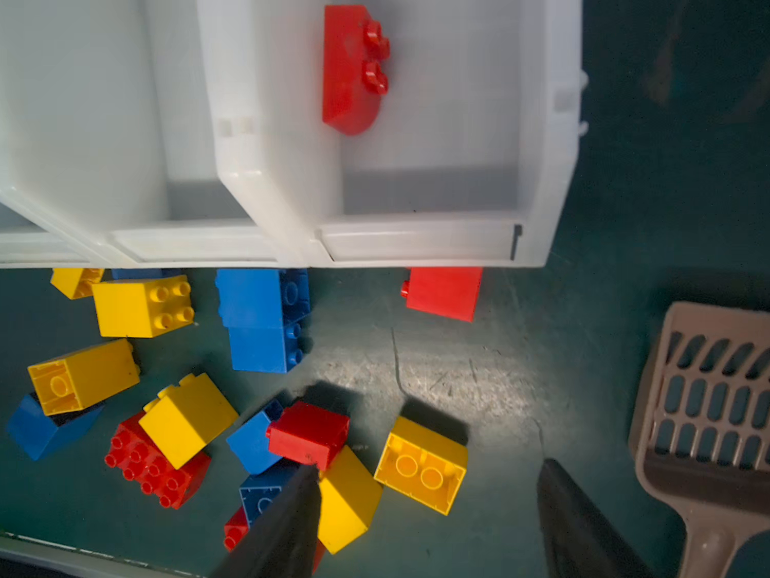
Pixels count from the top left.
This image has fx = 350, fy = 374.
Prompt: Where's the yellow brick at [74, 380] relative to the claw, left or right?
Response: Left.

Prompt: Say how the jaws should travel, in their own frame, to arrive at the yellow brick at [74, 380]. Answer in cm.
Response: 21.5 centimetres to the left / 6.1 centimetres down / 11.0 centimetres forward.

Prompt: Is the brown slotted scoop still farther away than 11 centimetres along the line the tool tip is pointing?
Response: No.

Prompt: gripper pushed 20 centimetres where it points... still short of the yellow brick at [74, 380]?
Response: No.

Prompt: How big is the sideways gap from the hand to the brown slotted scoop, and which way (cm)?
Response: 17.9 centimetres to the right.

